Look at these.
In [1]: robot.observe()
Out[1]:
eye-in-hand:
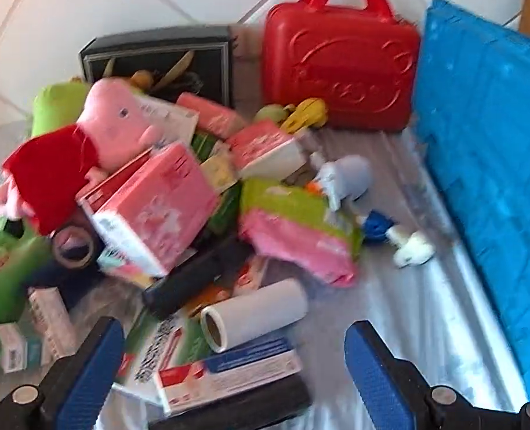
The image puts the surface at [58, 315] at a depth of 30.5 cm.
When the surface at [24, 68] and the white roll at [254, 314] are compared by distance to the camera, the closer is the white roll at [254, 314].
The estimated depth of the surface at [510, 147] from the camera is 30.3 cm.
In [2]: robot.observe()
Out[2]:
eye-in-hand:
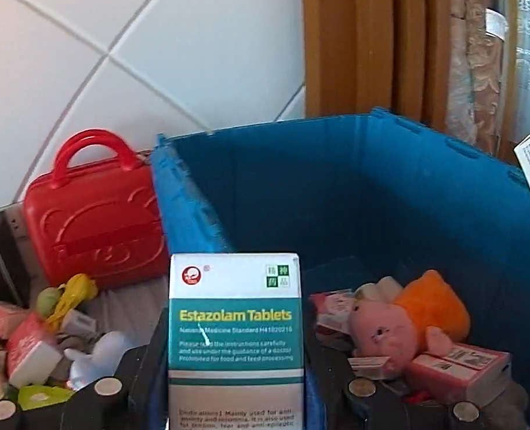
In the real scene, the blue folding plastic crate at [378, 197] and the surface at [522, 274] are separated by 32.1 cm, point to point.
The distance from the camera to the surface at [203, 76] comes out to 74.0 cm.
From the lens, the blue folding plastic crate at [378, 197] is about 64.8 cm away.
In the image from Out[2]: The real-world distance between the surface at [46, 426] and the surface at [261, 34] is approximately 85.3 cm.
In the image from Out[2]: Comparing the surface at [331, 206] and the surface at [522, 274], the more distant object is the surface at [331, 206].
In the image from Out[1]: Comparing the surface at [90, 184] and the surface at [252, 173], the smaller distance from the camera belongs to the surface at [90, 184].
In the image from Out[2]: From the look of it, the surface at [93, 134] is 57.9 cm from the camera.
